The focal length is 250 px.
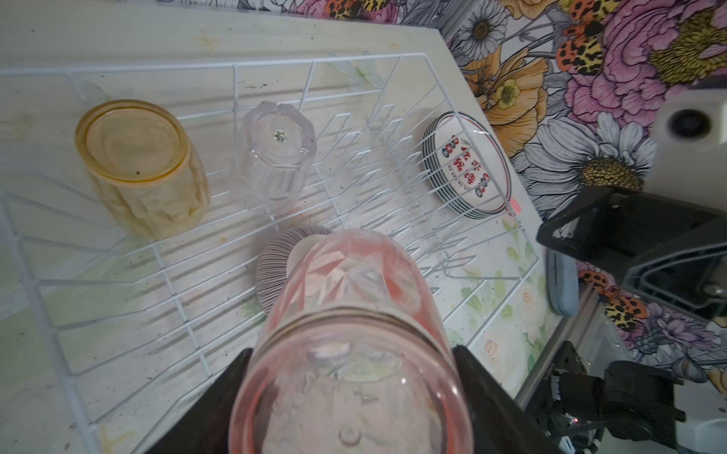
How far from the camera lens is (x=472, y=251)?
1.540 ft

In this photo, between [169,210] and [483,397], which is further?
[169,210]

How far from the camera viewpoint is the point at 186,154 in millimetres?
188

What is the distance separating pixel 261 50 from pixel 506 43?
58.5cm

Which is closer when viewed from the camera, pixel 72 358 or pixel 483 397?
pixel 483 397

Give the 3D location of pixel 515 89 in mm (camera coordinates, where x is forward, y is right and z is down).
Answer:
(636, 402, -300)

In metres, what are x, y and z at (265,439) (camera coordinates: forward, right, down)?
(0.064, -0.022, 0.052)

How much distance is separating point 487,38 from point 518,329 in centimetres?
64.7

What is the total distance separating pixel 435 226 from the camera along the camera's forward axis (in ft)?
1.459

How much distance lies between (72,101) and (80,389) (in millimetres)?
257

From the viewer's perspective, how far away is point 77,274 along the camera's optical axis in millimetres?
226

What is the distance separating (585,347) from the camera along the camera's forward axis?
542 mm

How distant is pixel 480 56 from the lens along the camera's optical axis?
0.674 metres

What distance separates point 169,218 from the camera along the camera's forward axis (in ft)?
0.712

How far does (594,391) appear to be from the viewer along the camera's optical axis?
1.313 ft

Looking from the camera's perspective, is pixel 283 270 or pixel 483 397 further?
pixel 283 270

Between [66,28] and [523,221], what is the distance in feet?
2.579
